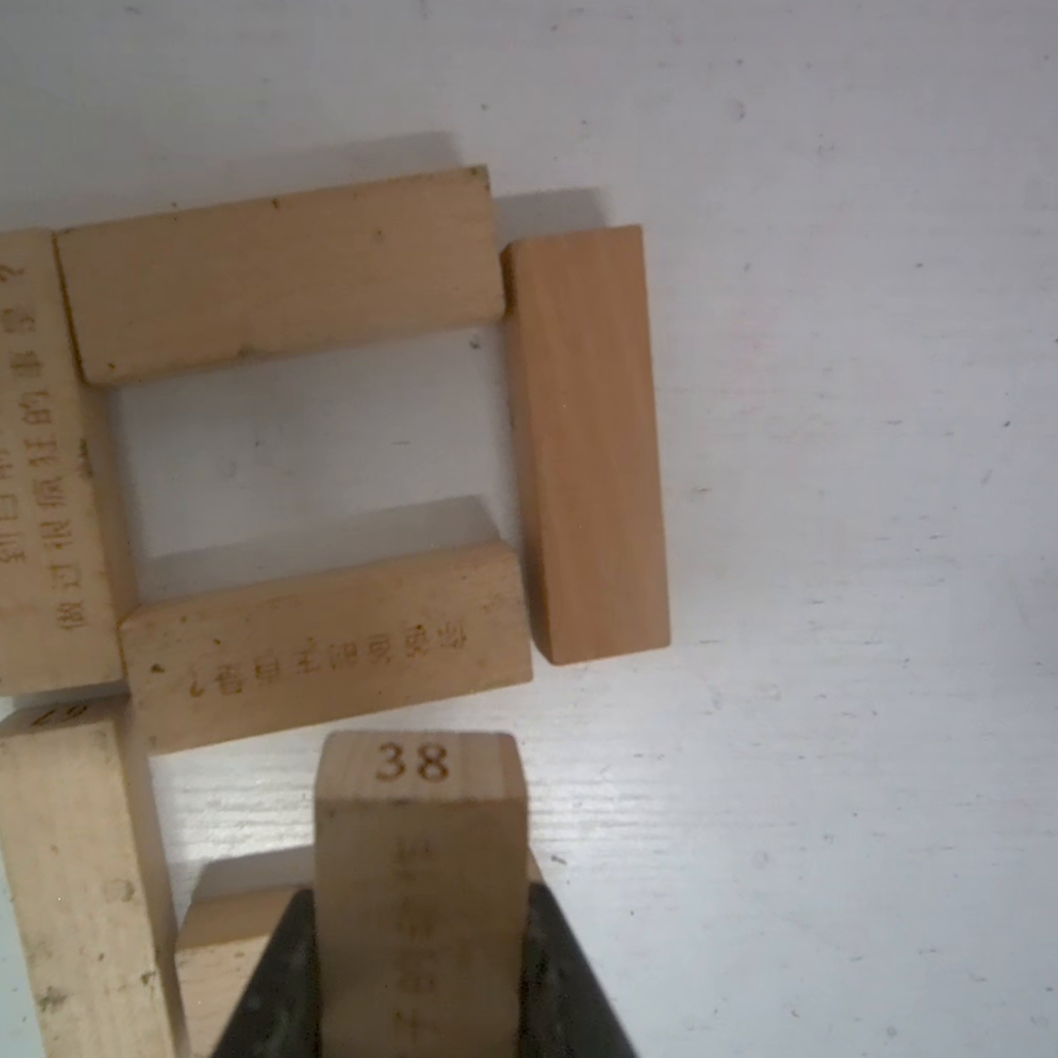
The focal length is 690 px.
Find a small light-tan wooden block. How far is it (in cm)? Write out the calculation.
Position in the image: (336, 267)
Edges: (70, 309), (495, 240)
Size in pixels = √((495 - 70)² + (309 - 240)²) = 431 px
Physical size ≈ 7.4 cm
Depth = focal length × physical size / size in pixels = 690 × 7.4 / 431 = 11.8 cm
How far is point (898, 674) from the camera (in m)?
0.154
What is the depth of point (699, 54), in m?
0.133
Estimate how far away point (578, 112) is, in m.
0.133
